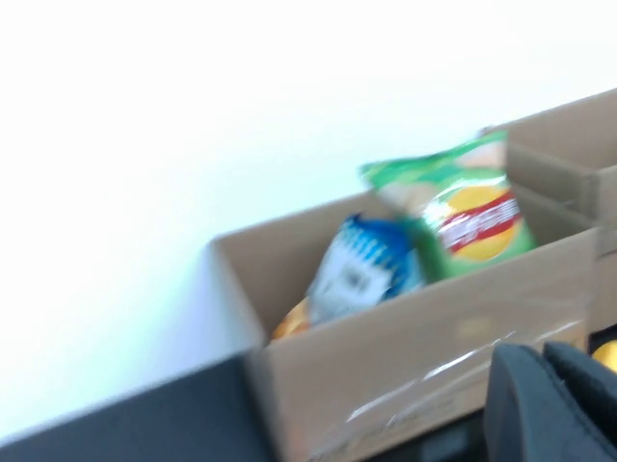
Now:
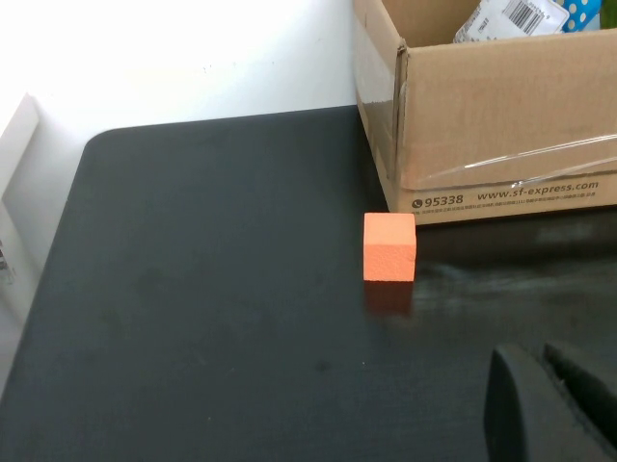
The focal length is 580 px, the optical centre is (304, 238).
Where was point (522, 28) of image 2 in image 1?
[355, 291]
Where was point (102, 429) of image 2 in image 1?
out of view
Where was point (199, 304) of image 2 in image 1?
out of view
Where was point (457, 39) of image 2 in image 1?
[308, 299]
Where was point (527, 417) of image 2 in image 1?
on the gripper
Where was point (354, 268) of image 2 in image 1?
out of view
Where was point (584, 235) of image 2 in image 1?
[458, 449]
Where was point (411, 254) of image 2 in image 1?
out of view
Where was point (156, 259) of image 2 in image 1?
out of view
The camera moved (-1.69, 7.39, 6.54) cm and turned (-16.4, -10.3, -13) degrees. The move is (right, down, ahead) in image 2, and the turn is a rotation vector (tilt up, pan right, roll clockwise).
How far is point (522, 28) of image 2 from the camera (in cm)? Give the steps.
Match in image 1: (355, 291)
Lens distortion: small
Corrected for the turn = (355, 291) rotated by (16.4, 10.3, 13) degrees = (469, 146)
Shift in y = 146 − 28 = 118 px
Pixels from centre = 146 − 238 = -92 px
Depth = (focal length × move down − pixels from centre × move ahead) ÷ shift = (580 × 7.39 − (-92) × 6.54) ÷ 118 = (4286.2 − (-601.68)) ÷ 118 = 4887.88 ÷ 118 = 41.4 cm
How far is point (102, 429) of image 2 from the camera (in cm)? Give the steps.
Match in image 1: out of view, so can't triangulate
Estimated depth ≈ 33.8 cm
